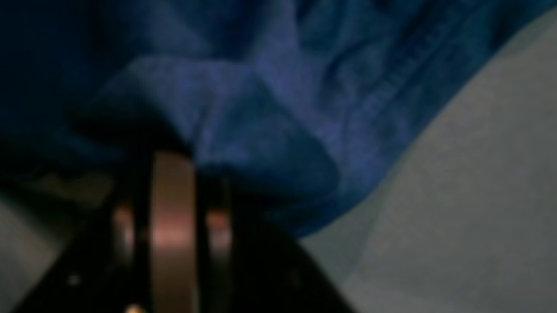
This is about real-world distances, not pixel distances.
- pixel x=390, y=25 → pixel x=351, y=265 length: 7.6 cm
- camera depth of pixel x=404, y=278: 18.1 cm
- depth reading for pixel x=390, y=25: 18.5 cm
